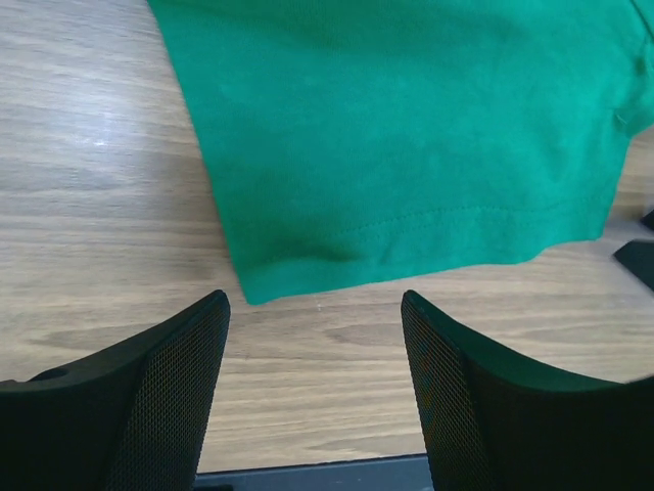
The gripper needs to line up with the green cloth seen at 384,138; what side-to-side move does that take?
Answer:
1.0 in to the right
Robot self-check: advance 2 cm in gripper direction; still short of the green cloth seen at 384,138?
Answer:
yes
